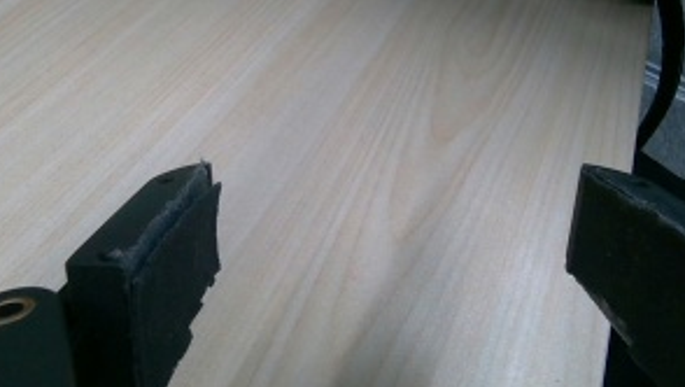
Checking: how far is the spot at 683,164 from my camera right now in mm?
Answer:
1106 mm
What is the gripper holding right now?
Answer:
The gripper isn't holding anything.
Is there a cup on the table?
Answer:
No, there is no cup in view.
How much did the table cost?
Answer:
Can't tell from the photo.
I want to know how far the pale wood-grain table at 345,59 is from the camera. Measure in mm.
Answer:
190 mm
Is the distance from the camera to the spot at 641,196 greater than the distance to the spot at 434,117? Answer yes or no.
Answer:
no
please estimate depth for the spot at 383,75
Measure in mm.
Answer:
189 mm
